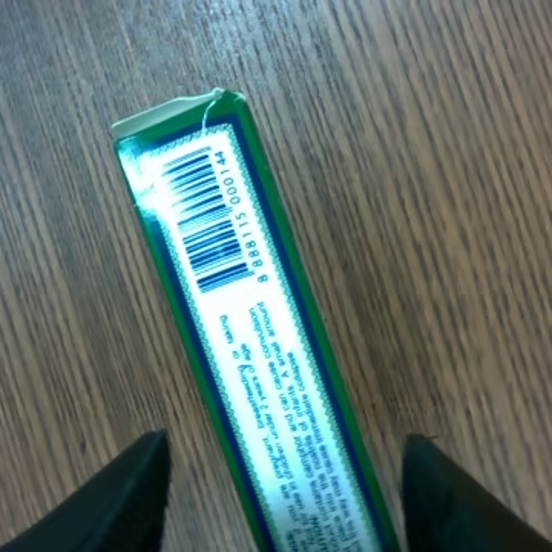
Question: sideways and vertical correction to aim the gripper at the black-and-white barcode? No need to be exact.
Answer: Left: 0.01 m, up: 0.04 m.

Question: I want to know how far the black-and-white barcode is from the camera. No need to be exact.
Answer: 0.08 m.

